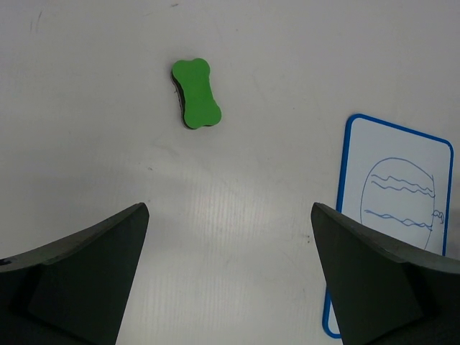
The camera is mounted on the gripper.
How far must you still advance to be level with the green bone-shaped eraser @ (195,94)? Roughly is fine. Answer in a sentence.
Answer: Only counting the approach direction, the green bone-shaped eraser @ (195,94) is forward of the fingertip plane by 17 centimetres.
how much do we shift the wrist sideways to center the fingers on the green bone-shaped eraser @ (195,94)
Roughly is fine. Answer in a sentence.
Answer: The side-to-side move that centers the gripper on the green bone-shaped eraser @ (195,94) is 4 centimetres left.
